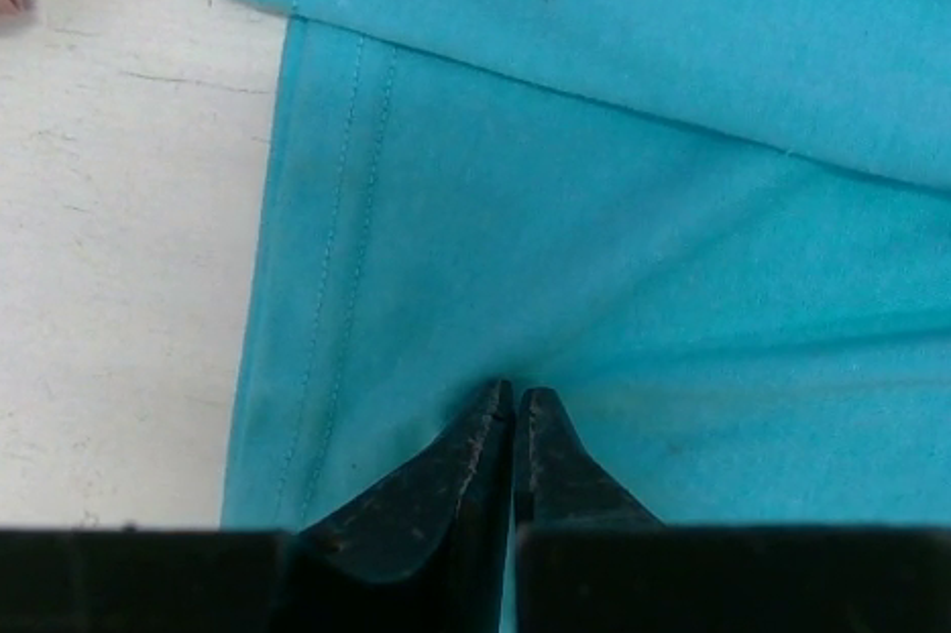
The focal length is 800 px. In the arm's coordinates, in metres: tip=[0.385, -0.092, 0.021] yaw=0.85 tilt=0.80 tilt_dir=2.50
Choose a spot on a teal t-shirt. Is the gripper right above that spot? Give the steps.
Teal t-shirt: pixel (825, 125)
Going straight down, the gripper lands at: (519, 399)
Gap right in the image: about 0.054 m
Gap up in the image: about 0.050 m
Image right, in the arm's axes = (cos(yaw), sin(yaw)) = (cos(0.85), sin(0.85)) = (0.660, 0.751)
Image up, in the arm's axes = (-sin(yaw), cos(yaw)) = (-0.751, 0.660)
Move = gap right * image right + gap up * image up = 0.054 * (0.660, 0.751) + 0.050 * (-0.751, 0.660) = (-0.002, 0.074) m
New position = tip + move = (0.385, -0.092) + (-0.002, 0.074) = (0.383, -0.018) m
Distance to move = sqrt((-0.002)^2 + 0.074^2) = 0.074 m
Lined up (within 0.02 m)? 0.074 >= 0.02, so no
